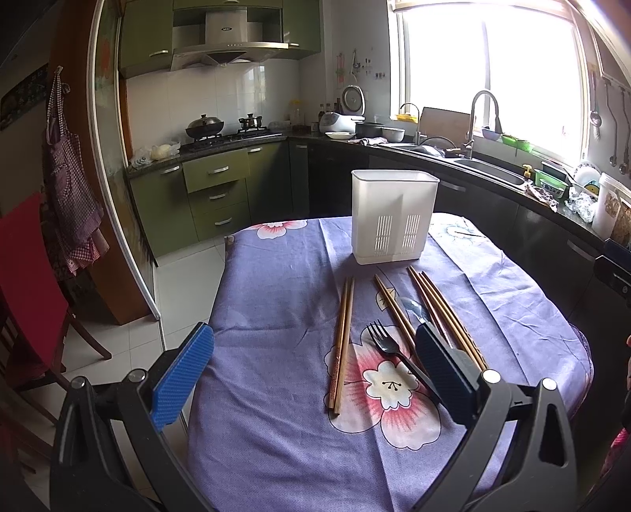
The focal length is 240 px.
**Not the pixel distance, the real one: how far is the spot at pixel 250,453 from the spot at pixel 132,123?
A. 651.8 in
B. 92.8 in
C. 340.3 in
D. 177.7 in**
B

**Report the depth value at the spot at pixel 250,453.
A. 6.9 in
B. 3.9 in
C. 12.4 in
D. 2.1 in**
A

**Depth of the spot at pixel 132,123 from the viewer?
A. 278.1 in
B. 162.3 in
C. 94.7 in
D. 55.3 in**
D

